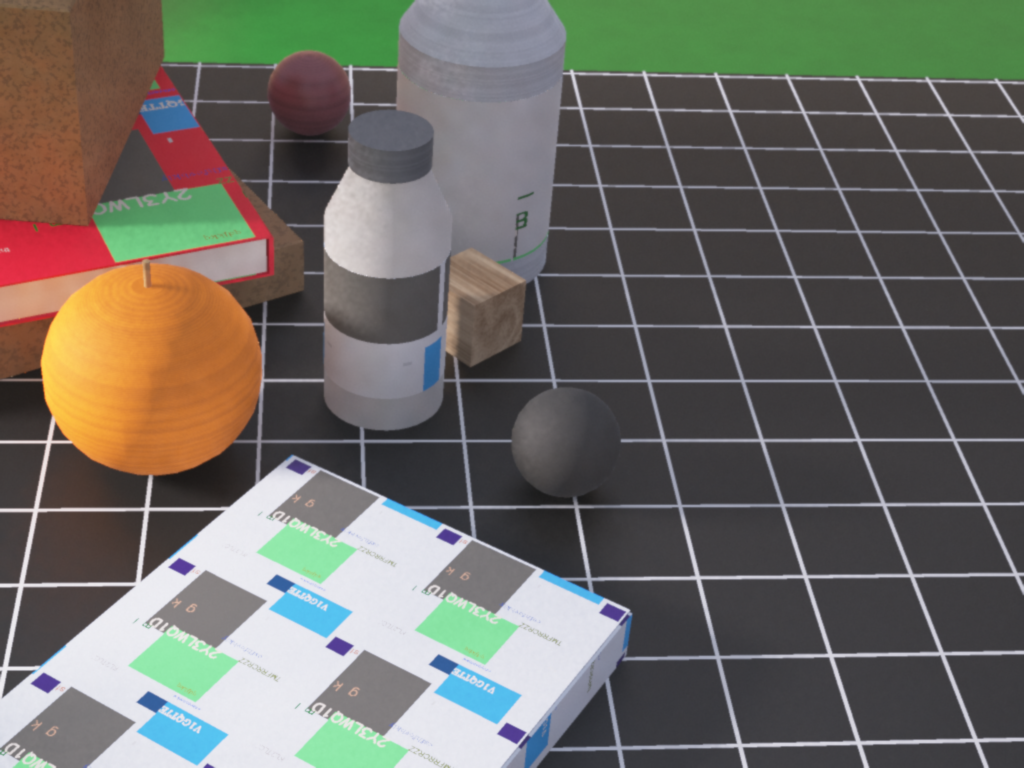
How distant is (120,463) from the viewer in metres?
0.61

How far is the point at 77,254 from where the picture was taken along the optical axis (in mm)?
674

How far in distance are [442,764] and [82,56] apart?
308 mm

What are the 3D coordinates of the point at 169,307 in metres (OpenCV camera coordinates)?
(-0.117, -0.026, 0.605)

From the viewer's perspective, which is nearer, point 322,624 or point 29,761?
point 29,761

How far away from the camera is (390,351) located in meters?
0.65

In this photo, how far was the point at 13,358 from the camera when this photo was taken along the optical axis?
677 millimetres

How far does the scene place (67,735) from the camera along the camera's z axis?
20.24 inches

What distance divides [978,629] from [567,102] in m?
0.39

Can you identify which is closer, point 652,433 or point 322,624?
point 322,624

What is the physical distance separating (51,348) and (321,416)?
111mm

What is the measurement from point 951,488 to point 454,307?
0.668 ft

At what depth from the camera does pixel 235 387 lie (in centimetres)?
61.4

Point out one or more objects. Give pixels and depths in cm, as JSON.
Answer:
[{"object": "ball", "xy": [309, 92], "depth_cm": 82.3}, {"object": "bottle", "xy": [386, 276], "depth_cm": 62.9}]

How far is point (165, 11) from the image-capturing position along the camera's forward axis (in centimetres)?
263.5

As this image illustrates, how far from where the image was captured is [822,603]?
0.61 metres

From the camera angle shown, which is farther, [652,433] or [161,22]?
[161,22]

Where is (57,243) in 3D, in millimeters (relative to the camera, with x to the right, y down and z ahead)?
(-175, -54, 679)
